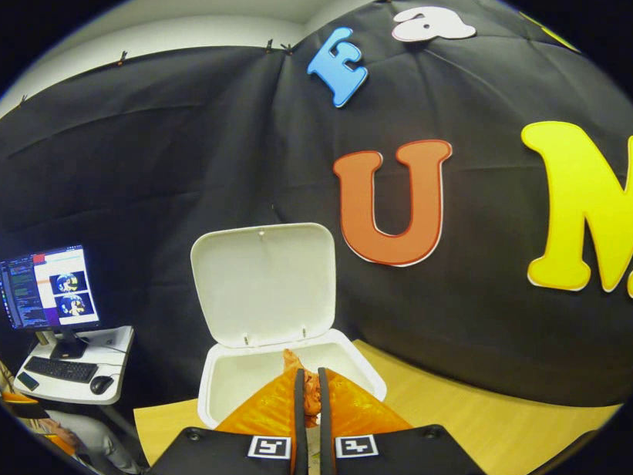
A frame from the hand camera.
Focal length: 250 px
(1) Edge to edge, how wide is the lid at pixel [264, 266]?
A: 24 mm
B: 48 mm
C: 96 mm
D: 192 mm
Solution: D
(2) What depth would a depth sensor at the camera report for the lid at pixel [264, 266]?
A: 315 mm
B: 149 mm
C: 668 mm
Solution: A
